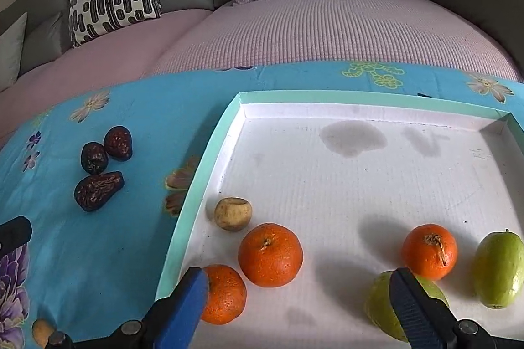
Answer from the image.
For a two-finger grasp, how wide is the orange at [269, 254] in m? No need to be exact. Answer: It measures about 0.04 m.
Next, the distance between the orange at [269, 254] and the tray at [188, 212]. Answer in m. No need to be exact. Answer: About 0.07 m apart.
For this photo, is the orange at [269, 254] or the tray at [188, 212] closer to the camera? Answer: The orange, I think.
